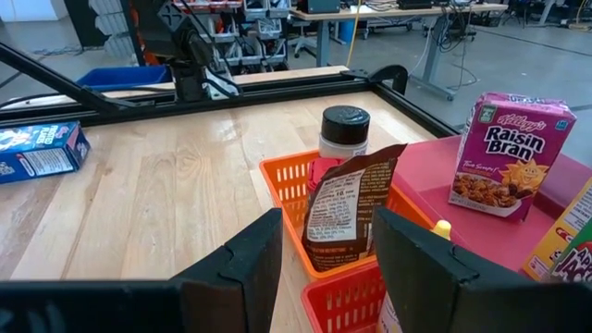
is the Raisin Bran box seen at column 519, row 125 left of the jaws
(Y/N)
N
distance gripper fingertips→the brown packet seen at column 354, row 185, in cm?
11.5 centimetres, roughly.
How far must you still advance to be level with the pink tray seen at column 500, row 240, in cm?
Approximately 15.8 centimetres.
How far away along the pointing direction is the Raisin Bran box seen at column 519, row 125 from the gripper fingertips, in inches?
Estimated 6.6 inches.
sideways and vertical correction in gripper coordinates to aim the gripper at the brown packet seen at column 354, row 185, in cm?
To center the brown packet seen at column 354, row 185 on the tool axis, the gripper moves 3.1 centimetres to the right and 3.4 centimetres down.
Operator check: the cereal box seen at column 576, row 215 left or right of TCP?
That's right.
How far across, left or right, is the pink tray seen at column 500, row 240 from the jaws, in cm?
19.4 centimetres to the right to line up with the pink tray seen at column 500, row 240.
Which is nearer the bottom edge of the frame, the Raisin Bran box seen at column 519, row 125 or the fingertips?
The fingertips are nearer the bottom of the frame than the Raisin Bran box seen at column 519, row 125.
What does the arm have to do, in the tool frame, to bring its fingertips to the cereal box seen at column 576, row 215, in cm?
The hand-frame displacement from the fingertips to the cereal box seen at column 576, row 215 is 19.2 centimetres to the right, 5.3 centimetres down and 9.3 centimetres forward.
